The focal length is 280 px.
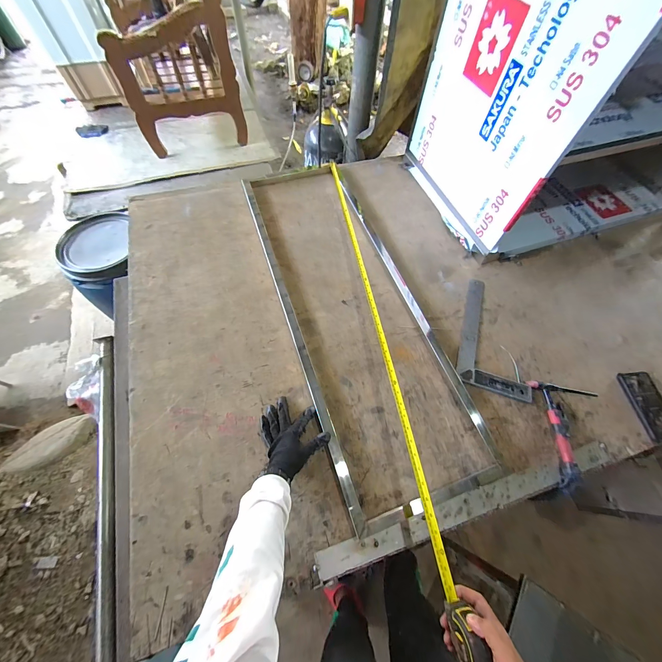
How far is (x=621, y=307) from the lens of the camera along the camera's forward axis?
2.892 ft

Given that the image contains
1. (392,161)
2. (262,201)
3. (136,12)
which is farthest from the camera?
(136,12)

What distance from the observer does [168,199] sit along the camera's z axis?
100.5 centimetres

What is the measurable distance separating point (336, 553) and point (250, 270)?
749 mm

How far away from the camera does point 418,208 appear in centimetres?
103.2

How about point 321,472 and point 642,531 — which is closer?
point 321,472

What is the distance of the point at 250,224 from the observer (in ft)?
3.108

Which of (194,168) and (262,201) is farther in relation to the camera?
(194,168)

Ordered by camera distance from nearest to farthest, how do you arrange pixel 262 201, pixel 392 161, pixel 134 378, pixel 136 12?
pixel 134 378, pixel 262 201, pixel 392 161, pixel 136 12

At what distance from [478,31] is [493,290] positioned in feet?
2.142

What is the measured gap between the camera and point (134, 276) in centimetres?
84.7

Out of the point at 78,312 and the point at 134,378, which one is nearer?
the point at 134,378

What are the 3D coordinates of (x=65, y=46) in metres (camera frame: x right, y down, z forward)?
(-1.631, -1.746, 1.737)

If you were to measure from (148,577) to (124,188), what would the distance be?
187.7 centimetres

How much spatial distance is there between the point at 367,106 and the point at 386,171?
243 mm

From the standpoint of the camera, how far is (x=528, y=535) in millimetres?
1257

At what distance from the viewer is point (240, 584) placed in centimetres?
32.7

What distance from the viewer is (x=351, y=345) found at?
2.540 feet

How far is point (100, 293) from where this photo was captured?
4.659ft

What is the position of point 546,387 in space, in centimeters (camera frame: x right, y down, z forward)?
(56.2, 14.8, 73.9)

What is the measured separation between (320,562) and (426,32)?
142.0cm

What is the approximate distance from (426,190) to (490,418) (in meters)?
0.834

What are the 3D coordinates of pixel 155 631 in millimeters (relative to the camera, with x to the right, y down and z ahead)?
(-313, 536, 505)
